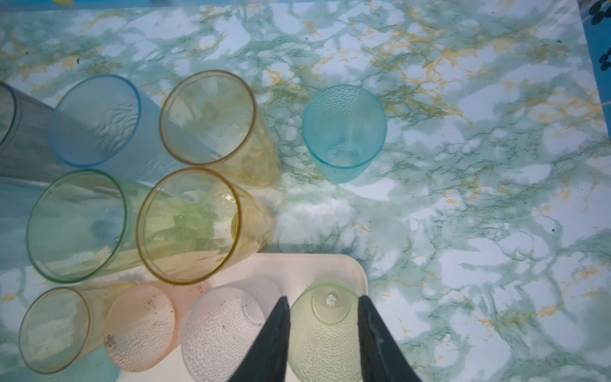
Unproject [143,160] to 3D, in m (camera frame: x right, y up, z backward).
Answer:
(-0.164, 0.021, -0.196)

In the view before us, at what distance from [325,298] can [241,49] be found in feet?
1.233

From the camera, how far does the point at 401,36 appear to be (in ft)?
1.130

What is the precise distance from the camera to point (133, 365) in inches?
7.93

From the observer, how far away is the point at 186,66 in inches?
14.01

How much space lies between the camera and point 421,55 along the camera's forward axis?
1.103 feet

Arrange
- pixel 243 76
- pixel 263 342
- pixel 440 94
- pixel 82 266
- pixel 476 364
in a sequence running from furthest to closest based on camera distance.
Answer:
pixel 243 76, pixel 440 94, pixel 476 364, pixel 82 266, pixel 263 342

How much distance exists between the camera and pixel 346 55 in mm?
343

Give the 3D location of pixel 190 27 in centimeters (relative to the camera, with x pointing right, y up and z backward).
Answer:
(-22.9, 25.7, -37.0)

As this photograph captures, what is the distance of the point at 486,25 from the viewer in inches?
13.42

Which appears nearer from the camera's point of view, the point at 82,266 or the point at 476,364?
the point at 82,266

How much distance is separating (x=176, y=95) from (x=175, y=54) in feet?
0.823

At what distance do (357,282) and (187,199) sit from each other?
21.3 cm

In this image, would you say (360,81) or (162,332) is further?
(360,81)

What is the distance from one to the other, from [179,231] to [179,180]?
2.12 inches

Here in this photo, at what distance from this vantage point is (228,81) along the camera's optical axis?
188 mm

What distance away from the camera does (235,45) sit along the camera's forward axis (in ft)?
1.174
